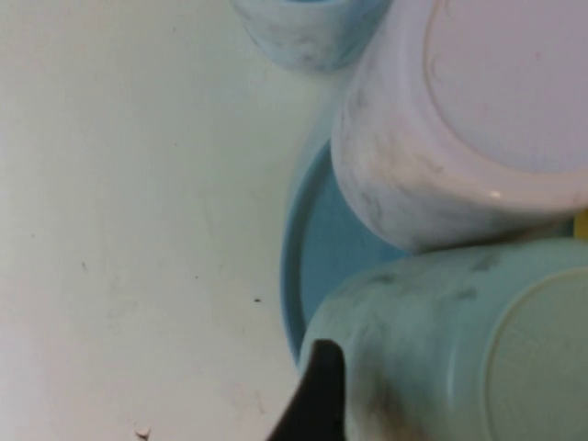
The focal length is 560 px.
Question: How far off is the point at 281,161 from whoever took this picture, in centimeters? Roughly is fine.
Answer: 26 centimeters

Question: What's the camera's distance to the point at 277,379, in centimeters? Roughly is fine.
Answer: 25 centimeters

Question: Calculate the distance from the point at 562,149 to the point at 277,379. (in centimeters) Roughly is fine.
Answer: 18 centimeters

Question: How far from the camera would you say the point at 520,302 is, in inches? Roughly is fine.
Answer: 4 inches

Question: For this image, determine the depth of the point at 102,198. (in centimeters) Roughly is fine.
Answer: 26 centimeters

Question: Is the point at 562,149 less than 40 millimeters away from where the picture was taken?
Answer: no

